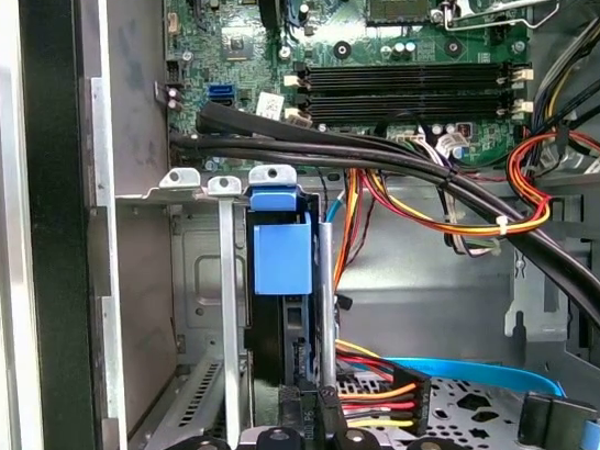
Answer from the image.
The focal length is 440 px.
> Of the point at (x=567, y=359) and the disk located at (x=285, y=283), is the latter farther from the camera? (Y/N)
N
